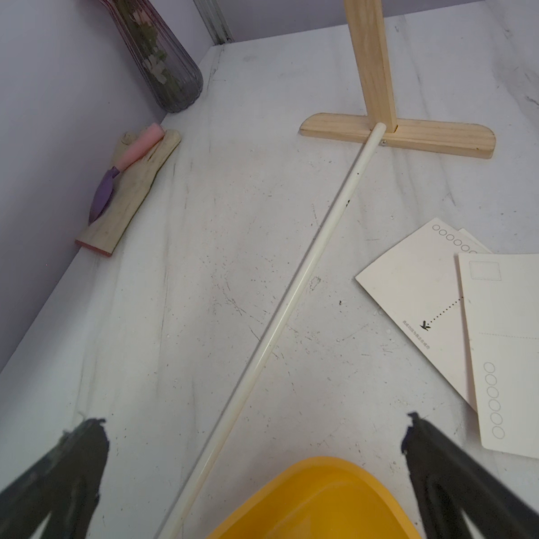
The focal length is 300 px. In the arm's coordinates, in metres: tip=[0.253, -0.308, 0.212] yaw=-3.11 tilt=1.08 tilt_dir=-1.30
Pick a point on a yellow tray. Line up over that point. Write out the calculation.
Yellow tray: at (325, 498)
Going straight down, the gripper lands at: (358, 456)
Error right in the image ≈ -0.028 m
Error up in the image ≈ -0.026 m
Image right, in the arm's axes = (cos(yaw), sin(yaw)) = (cos(-3.11), sin(-3.11)) = (-1.000, -0.032)
Image up, in the arm's axes = (-sin(yaw), cos(yaw)) = (0.032, -1.000)
Move = error right * image right + error up * image up = -0.028 * (-1.000, -0.032) + (-0.026) * (0.032, -1.000) = (0.027, 0.027) m
Goal = tip + move = (0.253, -0.308) + (0.027, 0.027) = (0.280, -0.281) m
Length of the move = sqrt(0.027^2 + 0.027^2) = 0.038 m
Already lined up (within 0.02 m)? 0.038 >= 0.02, so no
